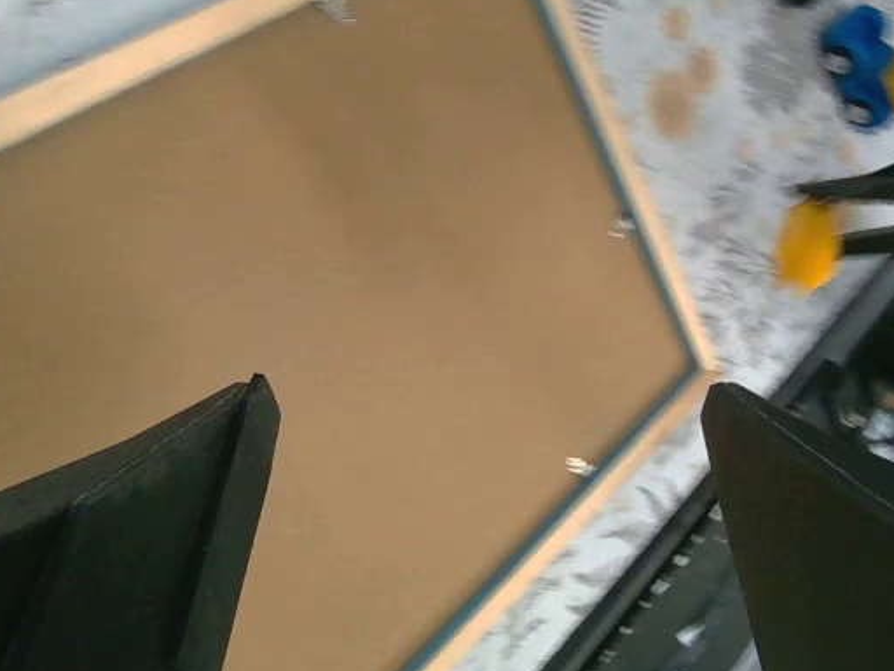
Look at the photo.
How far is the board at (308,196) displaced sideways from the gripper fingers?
8.7 cm left
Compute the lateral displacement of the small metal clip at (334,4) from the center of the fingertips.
7.6 cm left
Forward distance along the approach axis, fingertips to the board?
17.7 cm
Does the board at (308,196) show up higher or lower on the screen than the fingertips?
higher
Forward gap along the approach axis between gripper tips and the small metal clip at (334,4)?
24.8 cm
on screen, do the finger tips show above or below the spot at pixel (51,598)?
above
